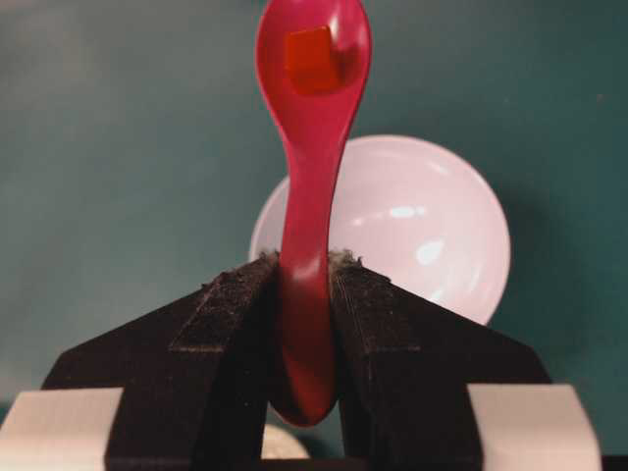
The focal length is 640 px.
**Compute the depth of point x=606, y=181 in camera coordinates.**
around 17.1 in

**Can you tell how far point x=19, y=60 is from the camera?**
around 24.9 in

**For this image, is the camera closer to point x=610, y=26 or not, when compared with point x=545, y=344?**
no

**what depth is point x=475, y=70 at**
around 19.5 in

